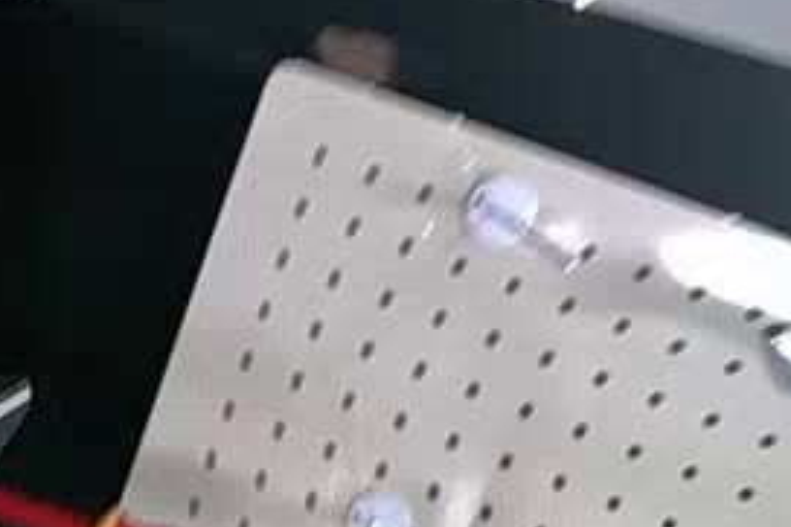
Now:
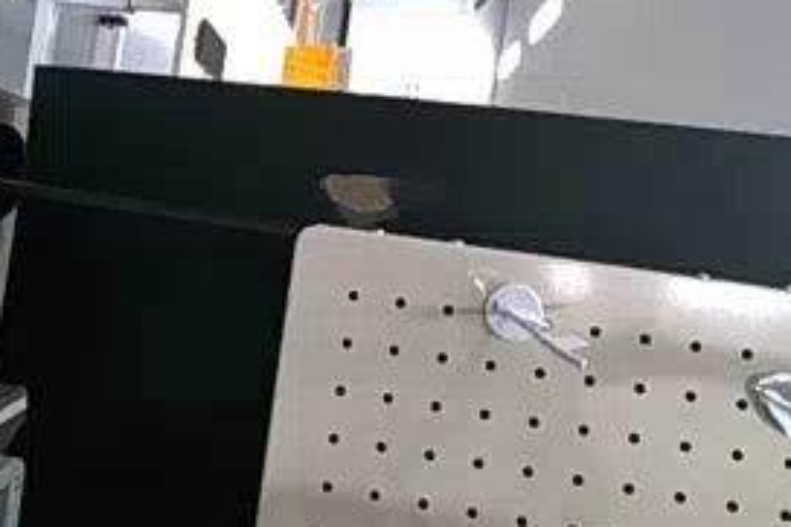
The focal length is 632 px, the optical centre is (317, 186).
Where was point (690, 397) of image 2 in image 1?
[675, 349]
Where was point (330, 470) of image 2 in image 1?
[252, 342]
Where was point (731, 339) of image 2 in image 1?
[739, 294]
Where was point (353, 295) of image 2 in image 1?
[321, 152]
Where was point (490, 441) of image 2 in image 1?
[437, 349]
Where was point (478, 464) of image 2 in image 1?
[419, 371]
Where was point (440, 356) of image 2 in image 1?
[404, 244]
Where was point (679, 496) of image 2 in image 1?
[633, 450]
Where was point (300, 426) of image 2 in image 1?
[230, 289]
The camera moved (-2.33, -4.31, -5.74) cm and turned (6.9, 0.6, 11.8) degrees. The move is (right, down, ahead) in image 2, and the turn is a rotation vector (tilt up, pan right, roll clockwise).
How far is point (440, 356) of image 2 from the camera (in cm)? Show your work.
Same point in image 1: (404, 244)
Lens distortion: small
Corrected for the turn = (404, 244) rotated by (-6.9, -0.6, -11.8) degrees = (417, 302)
Shift in y = 302 - 356 = -54 px
Pixels from centre = 302 - 186 = 116 px
Depth = (focal length × move down - pixels from centre × move ahead) / shift = (632 × (-4.31) - 116 × (-5.74)) / (-54) = (-2723.92 - (-665.84)) / (-54) = -2058.08 / (-54) = 38.1 cm
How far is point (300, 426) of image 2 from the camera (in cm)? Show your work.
Same point in image 1: (230, 289)
Lens distortion: small
Corrected for the turn = (230, 289) rotated by (-6.9, -0.6, -11.8) degrees = (252, 386)
Shift in x = 252 - 300 = -48 px
Pixels from centre = 252 - 317 = -65 px
Depth = (focal length × move right - pixels from centre × move ahead) / shift = (632 × (-2.33) - (-65) × (-5.74)) / (-48) = (-1472.56 - 373.1) / (-48) = -1845.66 / (-48) = 38.5 cm
